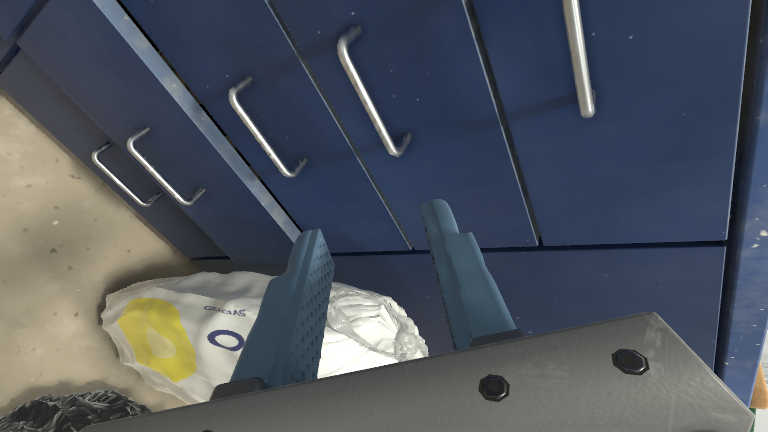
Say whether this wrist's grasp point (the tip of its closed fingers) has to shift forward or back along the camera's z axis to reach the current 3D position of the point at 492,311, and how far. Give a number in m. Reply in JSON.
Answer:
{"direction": "back", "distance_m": 0.067}

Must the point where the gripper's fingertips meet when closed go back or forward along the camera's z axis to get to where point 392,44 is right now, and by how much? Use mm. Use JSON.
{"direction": "forward", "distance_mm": 92}

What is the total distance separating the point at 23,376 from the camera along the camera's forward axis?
510mm

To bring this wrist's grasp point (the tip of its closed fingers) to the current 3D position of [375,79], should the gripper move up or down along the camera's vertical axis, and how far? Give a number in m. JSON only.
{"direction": "up", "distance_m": 0.108}

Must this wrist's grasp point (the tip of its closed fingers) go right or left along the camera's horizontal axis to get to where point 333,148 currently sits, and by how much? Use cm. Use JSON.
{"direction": "left", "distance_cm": 4.3}

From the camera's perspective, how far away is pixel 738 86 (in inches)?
7.65

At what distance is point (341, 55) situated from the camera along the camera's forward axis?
23.2 centimetres

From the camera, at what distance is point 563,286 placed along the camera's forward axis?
0.35 meters

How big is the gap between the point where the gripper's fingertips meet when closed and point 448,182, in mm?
173

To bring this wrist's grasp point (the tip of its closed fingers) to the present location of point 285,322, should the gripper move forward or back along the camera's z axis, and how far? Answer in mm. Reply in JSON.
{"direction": "back", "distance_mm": 49}

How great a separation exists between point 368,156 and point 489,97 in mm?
119

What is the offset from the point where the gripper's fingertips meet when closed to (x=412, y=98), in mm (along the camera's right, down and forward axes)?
(24, -94, 115)

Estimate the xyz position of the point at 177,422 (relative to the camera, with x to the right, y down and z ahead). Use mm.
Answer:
(-38, 38, 68)

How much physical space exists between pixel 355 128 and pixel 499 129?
117 millimetres

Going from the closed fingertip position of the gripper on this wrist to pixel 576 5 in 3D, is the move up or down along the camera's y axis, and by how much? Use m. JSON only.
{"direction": "up", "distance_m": 0.106}

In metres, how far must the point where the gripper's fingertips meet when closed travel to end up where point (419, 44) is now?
0.15

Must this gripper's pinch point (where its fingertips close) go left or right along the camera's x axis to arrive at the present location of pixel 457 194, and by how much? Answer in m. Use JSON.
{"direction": "right", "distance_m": 0.067}

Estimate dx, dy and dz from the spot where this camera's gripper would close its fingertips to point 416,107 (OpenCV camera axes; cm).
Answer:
(2.8, -8.9, 11.9)

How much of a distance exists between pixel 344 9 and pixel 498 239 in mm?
227

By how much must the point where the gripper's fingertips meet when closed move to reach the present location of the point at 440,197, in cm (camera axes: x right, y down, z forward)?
(5.4, -2.5, 17.4)
